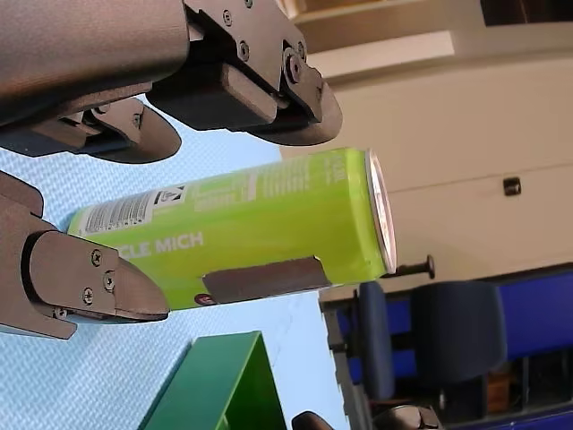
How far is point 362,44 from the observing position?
236.7cm

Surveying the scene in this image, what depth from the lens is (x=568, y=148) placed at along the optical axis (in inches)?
85.88

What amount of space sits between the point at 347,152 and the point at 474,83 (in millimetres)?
2298

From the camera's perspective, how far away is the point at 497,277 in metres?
2.404

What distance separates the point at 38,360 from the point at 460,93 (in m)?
2.358

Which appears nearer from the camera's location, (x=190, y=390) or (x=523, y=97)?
(x=190, y=390)

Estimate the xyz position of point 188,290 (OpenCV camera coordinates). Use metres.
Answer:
(-0.023, 0.019, 0.253)

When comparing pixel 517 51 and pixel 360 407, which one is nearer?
pixel 517 51

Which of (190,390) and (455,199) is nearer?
(190,390)

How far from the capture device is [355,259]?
0.756 ft

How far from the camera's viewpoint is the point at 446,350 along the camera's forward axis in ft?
7.367

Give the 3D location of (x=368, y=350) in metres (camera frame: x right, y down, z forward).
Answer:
(0.433, 0.368, 2.056)

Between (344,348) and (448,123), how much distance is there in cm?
100.2

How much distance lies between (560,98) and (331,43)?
3.395ft

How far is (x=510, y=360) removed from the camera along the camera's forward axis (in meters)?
2.490

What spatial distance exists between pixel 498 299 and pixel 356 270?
87.07 inches

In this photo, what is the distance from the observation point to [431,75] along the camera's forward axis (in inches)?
90.40

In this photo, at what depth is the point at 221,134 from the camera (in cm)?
51.0

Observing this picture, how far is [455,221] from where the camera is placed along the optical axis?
2.387 m

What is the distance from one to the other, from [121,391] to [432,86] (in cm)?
229.4

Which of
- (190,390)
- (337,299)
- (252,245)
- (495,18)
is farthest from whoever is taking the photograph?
(337,299)

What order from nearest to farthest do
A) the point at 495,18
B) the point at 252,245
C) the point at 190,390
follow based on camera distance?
the point at 252,245 < the point at 190,390 < the point at 495,18

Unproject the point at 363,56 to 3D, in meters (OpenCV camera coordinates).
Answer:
(0.508, -0.801, 2.420)
